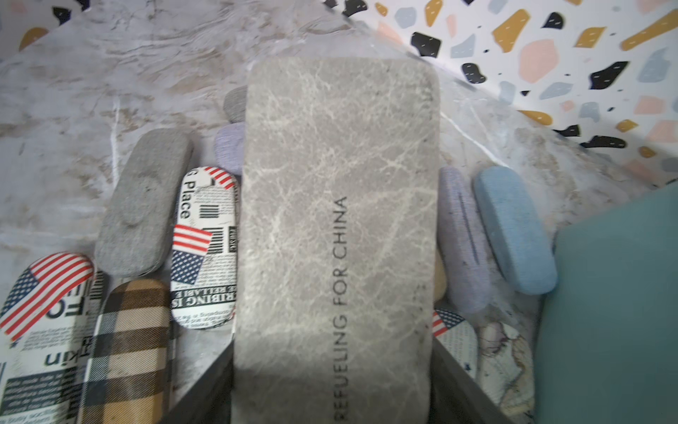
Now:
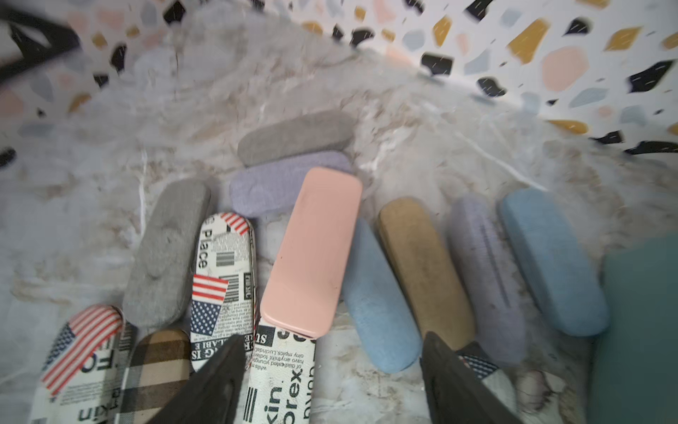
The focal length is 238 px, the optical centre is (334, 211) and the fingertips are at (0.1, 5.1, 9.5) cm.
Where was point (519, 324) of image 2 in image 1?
[486, 279]
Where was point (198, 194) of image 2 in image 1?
[180, 144]
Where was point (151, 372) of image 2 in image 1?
[128, 318]
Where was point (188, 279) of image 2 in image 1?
[168, 230]
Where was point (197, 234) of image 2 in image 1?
[178, 185]
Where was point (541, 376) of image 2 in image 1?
[500, 326]
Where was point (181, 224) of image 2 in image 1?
[161, 173]
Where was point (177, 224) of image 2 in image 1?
[157, 173]
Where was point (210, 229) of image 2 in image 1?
[194, 180]
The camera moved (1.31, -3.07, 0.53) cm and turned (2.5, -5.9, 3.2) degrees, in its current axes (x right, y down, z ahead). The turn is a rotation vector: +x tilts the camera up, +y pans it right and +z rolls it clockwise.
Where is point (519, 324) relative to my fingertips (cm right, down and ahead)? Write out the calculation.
Same point in image 1: (486, 279)
Lens distortion: small, but non-square pixels can throw off triangulation
Depth ~ 21.5 cm
Right of the camera ~ 16.8 cm
Down from the camera ~ 9.5 cm
Offset = (right, down, depth) - fingertips = (16.8, 9.5, 21.5) - (0.1, 5.1, 9.5) = (16.7, 4.4, 12.0) cm
Between the fingers? no
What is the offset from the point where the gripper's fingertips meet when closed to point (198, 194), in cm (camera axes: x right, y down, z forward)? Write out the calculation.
Same point in image 1: (180, 144)
Lens distortion: small, but non-square pixels can throw off triangulation
Depth ~ 29.0 cm
Right of the camera ~ -16.5 cm
Down from the camera ~ -1.9 cm
Offset = (right, down, depth) - fingertips = (-16.5, -1.9, 29.0) - (0.1, 5.1, 9.5) = (-16.6, -7.0, 19.5) cm
Between the fingers? no
